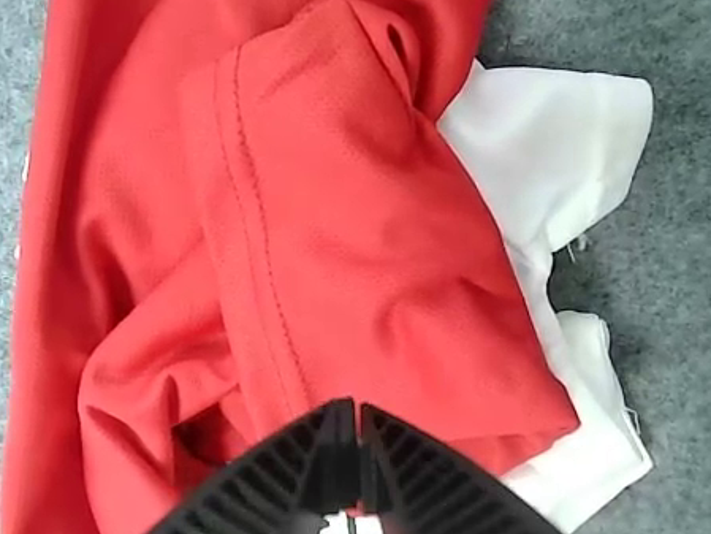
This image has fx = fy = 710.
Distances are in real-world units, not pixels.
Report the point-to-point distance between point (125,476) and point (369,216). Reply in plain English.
Roughly 10.1 cm.
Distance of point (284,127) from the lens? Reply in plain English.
Approximately 16.9 cm.
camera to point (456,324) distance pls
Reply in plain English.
Somewhere near 18.0 cm.
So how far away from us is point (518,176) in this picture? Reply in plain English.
Approximately 20.0 cm.
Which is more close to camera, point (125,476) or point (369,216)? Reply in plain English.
I'd say point (369,216).
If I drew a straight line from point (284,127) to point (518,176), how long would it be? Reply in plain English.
Somewhere around 7.0 cm.
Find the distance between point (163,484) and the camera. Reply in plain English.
Roughly 20.4 cm from the viewpoint.
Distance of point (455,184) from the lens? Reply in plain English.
It's about 18.3 cm away.
